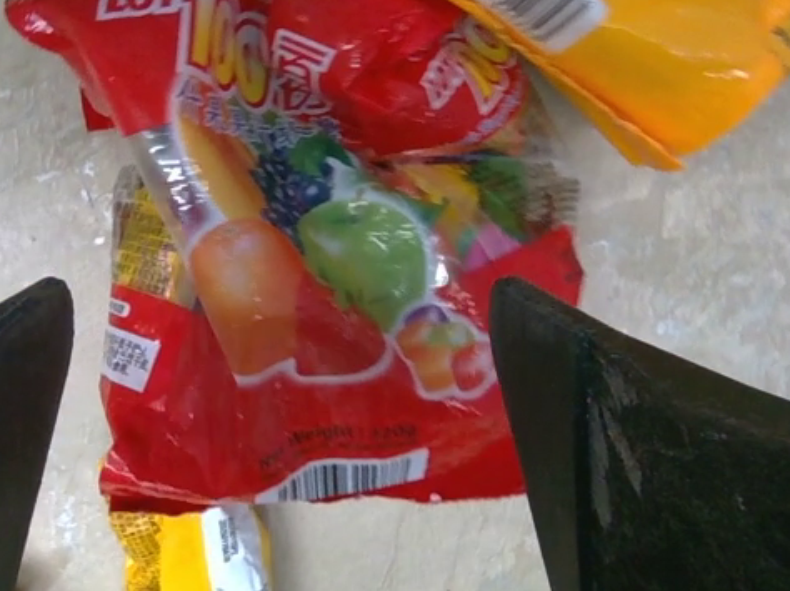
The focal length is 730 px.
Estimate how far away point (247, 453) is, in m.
0.167
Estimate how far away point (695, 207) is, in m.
0.239
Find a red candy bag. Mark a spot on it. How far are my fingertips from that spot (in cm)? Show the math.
Where the fingertips would meet: at (280, 290), depth ≈ 15.0 cm
Red candy bag: at (317, 100), depth ≈ 19.0 cm
Forward = object depth - fingertip depth = 19.0 - 15.0 = 4.0 cm
Right of the fingertips ≈ 0.9 cm
Down from the fingertips ≈ -4.6 cm
Straight-line distance = sqrt(forward^2 + right^2 + down^2) = sqrt(4.0^2 + 0.9^2 + (-4.6)^2) = 6.2 cm
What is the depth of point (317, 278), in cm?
16.5
